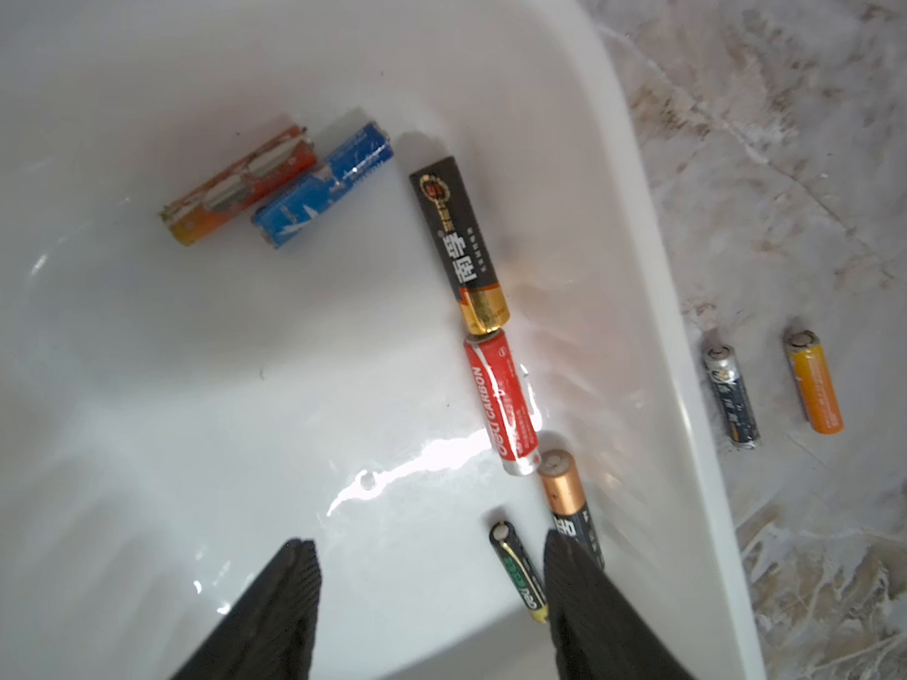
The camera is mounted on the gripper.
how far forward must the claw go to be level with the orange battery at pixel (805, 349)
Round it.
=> The orange battery at pixel (805, 349): 8 cm.
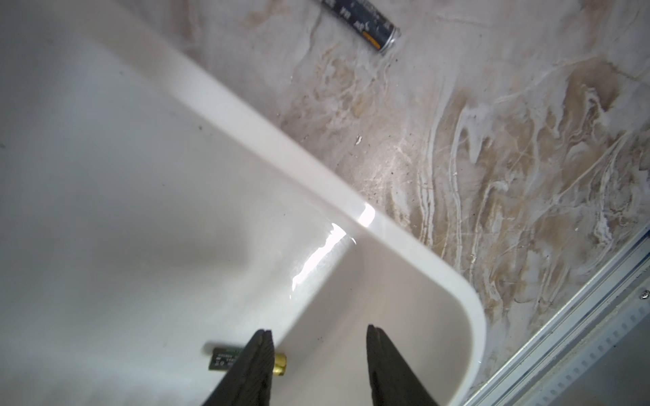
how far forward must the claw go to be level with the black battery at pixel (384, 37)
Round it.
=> The black battery at pixel (384, 37): 5 cm.
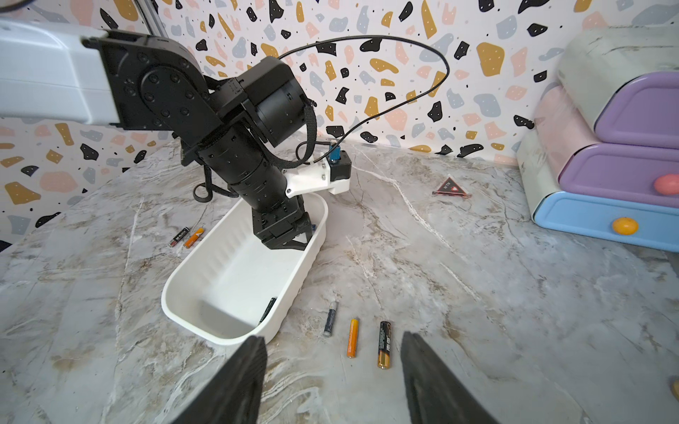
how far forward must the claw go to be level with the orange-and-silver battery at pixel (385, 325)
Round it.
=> The orange-and-silver battery at pixel (385, 325): 15 cm.
